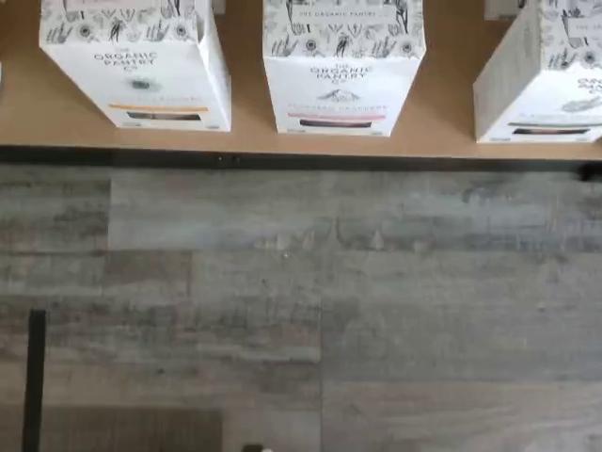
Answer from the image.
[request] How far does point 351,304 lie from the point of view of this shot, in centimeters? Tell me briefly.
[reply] The estimated depth of point 351,304 from the camera is 64.1 cm.
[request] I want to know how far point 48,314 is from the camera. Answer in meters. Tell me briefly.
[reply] In this image, the depth of point 48,314 is roughly 0.644 m.
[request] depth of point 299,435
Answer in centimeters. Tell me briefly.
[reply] The distance from the camera to point 299,435 is 61.8 cm.
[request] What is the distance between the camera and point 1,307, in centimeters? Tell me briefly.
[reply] The camera is separated from point 1,307 by 64.6 cm.
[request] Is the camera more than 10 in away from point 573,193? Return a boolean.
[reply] true
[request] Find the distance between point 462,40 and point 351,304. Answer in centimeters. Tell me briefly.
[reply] From point 462,40 to point 351,304 it is 31.2 cm.
